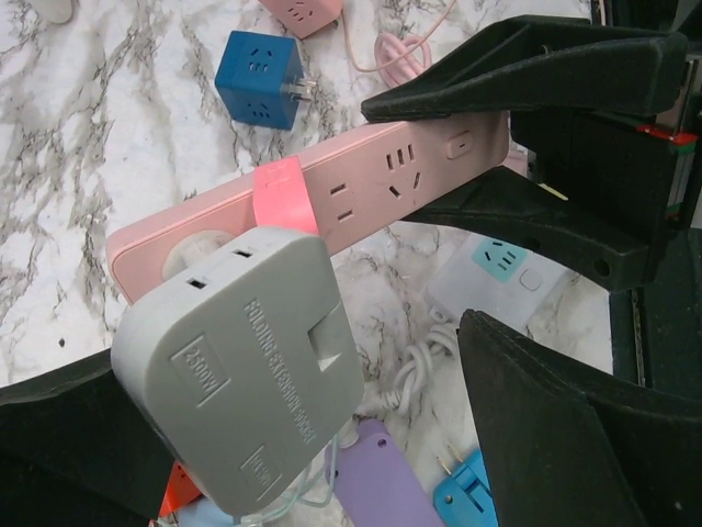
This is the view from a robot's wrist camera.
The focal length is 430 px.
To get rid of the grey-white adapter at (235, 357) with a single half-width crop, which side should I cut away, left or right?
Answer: left
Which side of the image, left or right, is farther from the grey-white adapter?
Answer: right
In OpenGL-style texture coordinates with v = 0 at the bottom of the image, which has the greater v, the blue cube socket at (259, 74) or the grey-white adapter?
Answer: the blue cube socket
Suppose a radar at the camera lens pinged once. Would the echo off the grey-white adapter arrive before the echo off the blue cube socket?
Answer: yes
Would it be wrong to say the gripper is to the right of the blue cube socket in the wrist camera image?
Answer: no
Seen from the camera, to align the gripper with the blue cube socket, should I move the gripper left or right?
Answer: left
